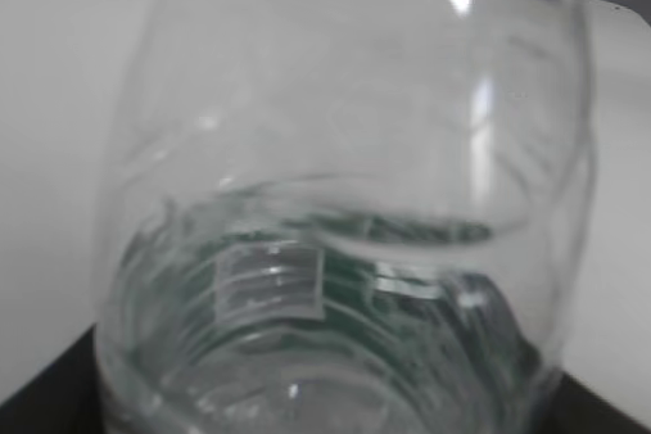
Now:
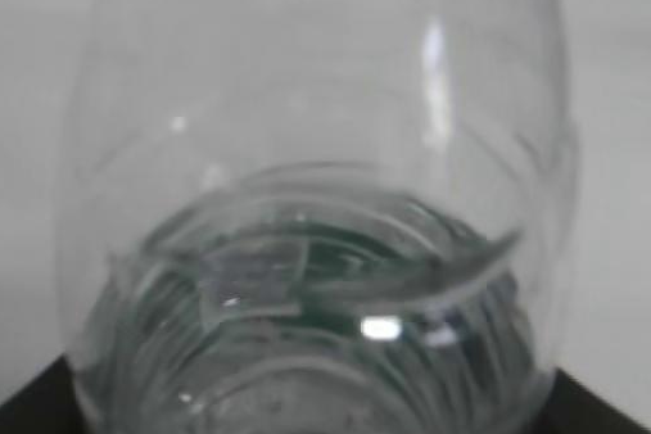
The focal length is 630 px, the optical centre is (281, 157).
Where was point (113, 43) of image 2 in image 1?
[69, 19]
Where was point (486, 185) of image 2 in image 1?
[400, 194]
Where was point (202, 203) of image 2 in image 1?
[144, 172]
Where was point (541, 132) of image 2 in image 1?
[450, 160]
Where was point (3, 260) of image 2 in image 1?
out of view
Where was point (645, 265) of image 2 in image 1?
[522, 274]
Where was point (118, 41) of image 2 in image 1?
[74, 19]
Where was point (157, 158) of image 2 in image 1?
[103, 128]
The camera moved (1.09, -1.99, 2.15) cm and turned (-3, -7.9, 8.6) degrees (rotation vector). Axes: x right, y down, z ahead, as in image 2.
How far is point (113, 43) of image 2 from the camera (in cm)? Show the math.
In image 1: (69, 19)
Lens distortion: small
Without the rotation = (69, 19) rotated by (3, 7.9, -8.6) degrees = (140, 16)
Disparity in x = 140 − 113 = 27 px
Pixels from centre = 140 − 281 = -141 px
Depth = (focal length × move right − pixels from centre × move ahead) / disparity = (630 × 1.09 − (-141) × 2.15) / 27 = (686.7 − (-303.15)) / 27 = 989.85 / 27 = 36.7 cm
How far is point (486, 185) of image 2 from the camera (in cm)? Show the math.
In image 1: (400, 194)
Lens distortion: small
Without the rotation = (400, 194) rotated by (3, 7.9, -8.6) degrees = (494, 136)
Disparity in y = 136 − 185 = -49 px
Pixels from centre = 136 − 157 = -21 px
Depth = (focal length × move down − pixels from centre × move ahead) / disparity = (630 × (-1.99) − (-21) × 2.15) / (-49) = (-1253.7 − (-45.15)) / (-49) = -1208.55 / (-49) = 24.7 cm
